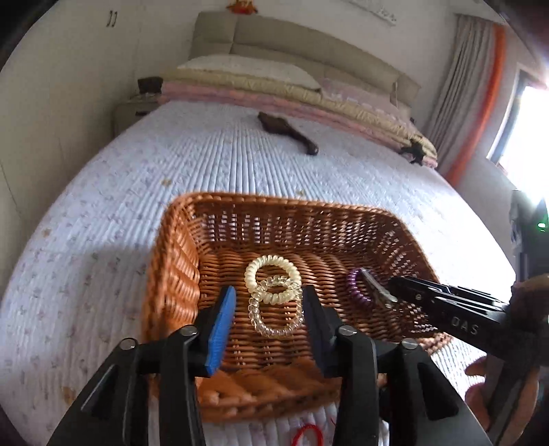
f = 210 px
Please report the distance between the lens and point (220, 331). No need to be exact.
Roughly 84 mm.
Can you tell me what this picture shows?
A brown woven basket holding a few bracelets or hair ties sits on a bed with a pale patterned cover, with black gripper arms reaching in from the front and the right.
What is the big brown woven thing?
It's a rectangular basket.
Depth estimate for the quilted bed located at (103, 206), please. No need to be exact.
The camera is 233 mm from the quilted bed located at (103, 206).
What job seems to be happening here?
Grippers seem to be picking up or sorting small ring-shaped accessories in a basket.
Depth to point (254, 400), please. No need to be exact.
Around 88 mm.
